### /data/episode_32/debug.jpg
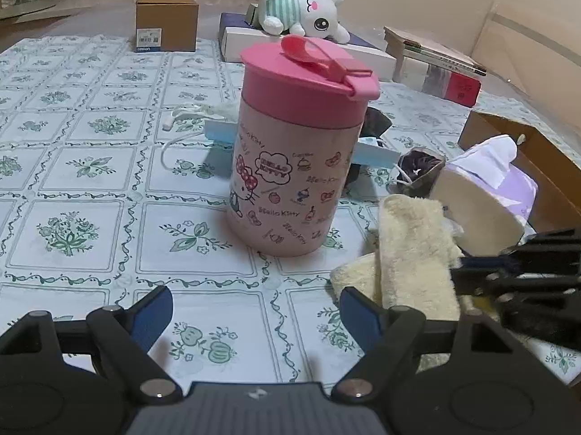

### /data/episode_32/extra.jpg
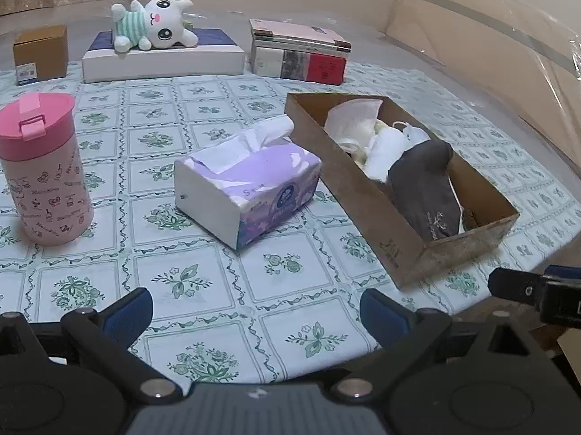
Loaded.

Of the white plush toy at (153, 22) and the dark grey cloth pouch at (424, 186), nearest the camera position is the dark grey cloth pouch.
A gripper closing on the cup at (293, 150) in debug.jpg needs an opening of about 77 mm.
